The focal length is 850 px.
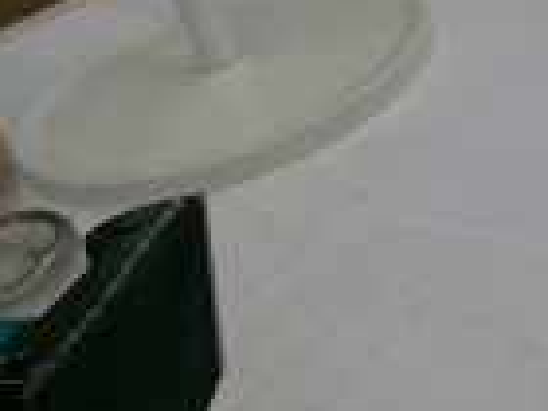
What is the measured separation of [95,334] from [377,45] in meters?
0.33

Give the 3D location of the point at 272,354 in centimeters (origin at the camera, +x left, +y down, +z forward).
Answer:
(-0.1, 4.4, 25.4)

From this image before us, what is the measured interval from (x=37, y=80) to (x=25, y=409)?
48.7 cm

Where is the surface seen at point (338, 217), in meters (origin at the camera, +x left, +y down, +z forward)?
(-0.024, 0.004, 0.302)

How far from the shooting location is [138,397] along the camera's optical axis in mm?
82

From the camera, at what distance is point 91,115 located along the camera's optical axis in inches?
16.85

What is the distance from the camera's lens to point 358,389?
229mm

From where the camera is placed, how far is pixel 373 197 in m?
0.30

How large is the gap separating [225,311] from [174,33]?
0.839 ft

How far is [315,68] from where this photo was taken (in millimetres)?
389

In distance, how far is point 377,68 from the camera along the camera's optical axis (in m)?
0.37

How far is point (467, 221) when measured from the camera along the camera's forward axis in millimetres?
274

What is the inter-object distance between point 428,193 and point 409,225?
17mm

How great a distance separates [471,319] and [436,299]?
0.050 feet

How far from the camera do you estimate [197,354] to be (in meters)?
0.10

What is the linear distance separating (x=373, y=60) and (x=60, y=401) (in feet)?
1.05

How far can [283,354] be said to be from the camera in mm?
252

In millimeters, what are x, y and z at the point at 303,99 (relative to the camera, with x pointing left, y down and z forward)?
(-14, -45, 367)
